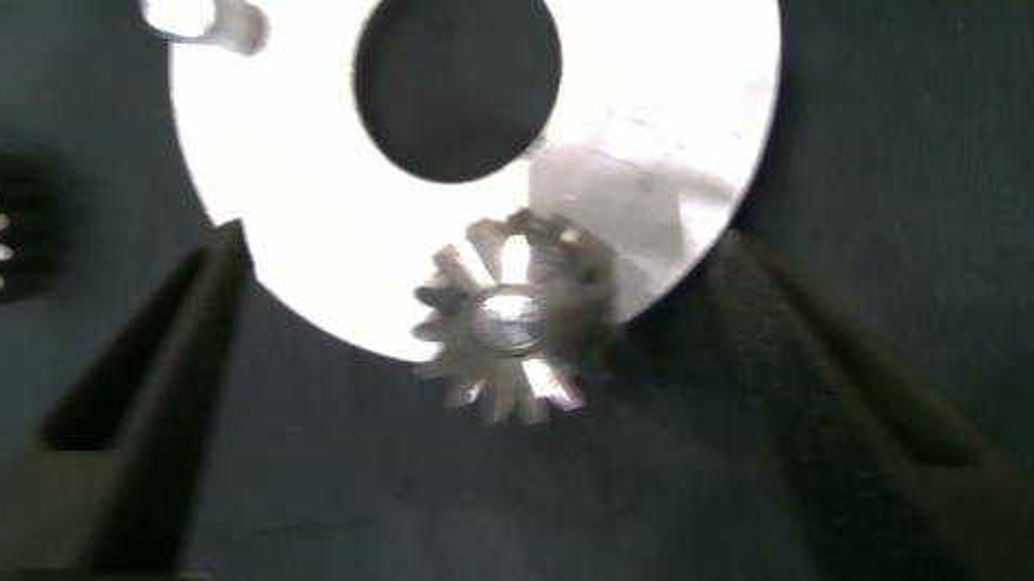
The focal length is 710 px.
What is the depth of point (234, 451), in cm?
19.3
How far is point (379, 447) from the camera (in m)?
0.18
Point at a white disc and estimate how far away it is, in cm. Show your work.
Location: (638, 162)
Endpoints: (177, 119), (769, 119)
Size in the image = 769 − 177 = 592 px
Actual size ≈ 13.6 cm
Depth = focal length × actual size / size in the image = 710 × 13.6 / 592 = 16.3 cm
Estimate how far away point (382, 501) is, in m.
0.19
